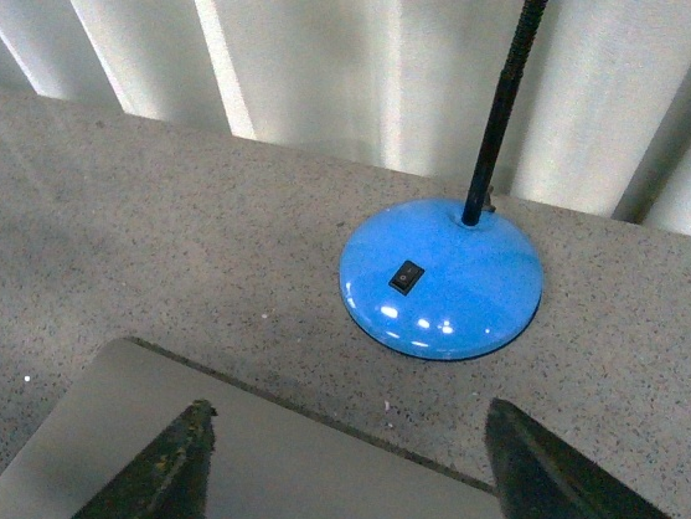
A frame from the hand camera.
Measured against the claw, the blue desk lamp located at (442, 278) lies right.
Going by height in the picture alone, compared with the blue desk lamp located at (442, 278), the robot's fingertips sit lower.
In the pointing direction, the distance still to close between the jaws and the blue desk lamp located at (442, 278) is 21 cm.
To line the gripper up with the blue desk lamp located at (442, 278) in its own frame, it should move 8 cm right and 8 cm down.
